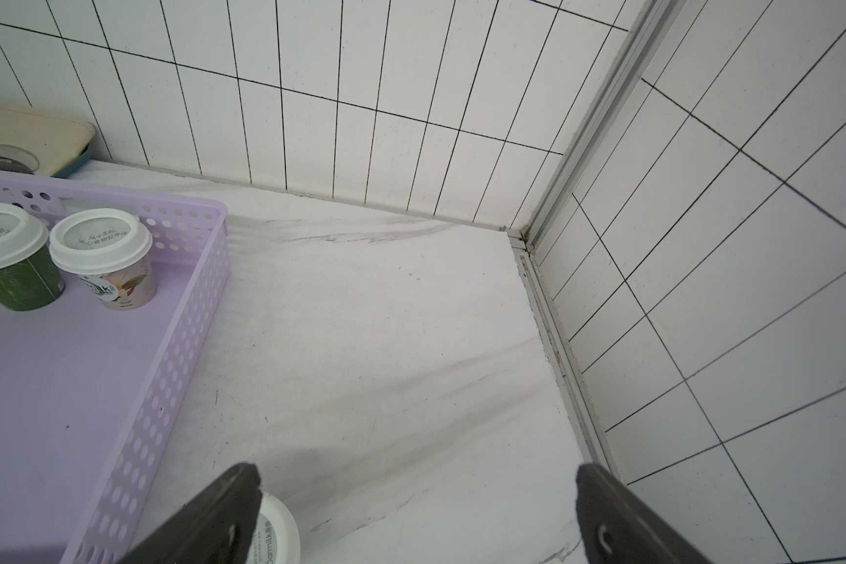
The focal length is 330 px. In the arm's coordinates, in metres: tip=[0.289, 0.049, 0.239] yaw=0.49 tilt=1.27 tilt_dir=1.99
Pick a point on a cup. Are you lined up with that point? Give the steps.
Cup: pixel (278, 539)
Going straight down, the gripper lands: below the picture
Offset right in the picture ~ -0.054 m
Offset up in the picture ~ 0.012 m
Picture right, in the arm's axes = (cos(yaw), sin(yaw)) = (cos(0.49), sin(0.49)) = (0.882, 0.471)
Picture up, in the arm's axes = (-sin(yaw), cos(yaw)) = (-0.471, 0.882)
Move = offset right * picture right + offset up * picture up = -0.054 * (0.882, 0.471) + 0.012 * (-0.471, 0.882) = (-0.053, -0.015) m
Target = tip + move = (0.289, 0.049) + (-0.053, -0.015) = (0.236, 0.034) m
Length of the move = sqrt((-0.053)**2 + (-0.015)**2) = 0.055 m
Lined up (within 0.02 m)? 0.055 >= 0.02, so no
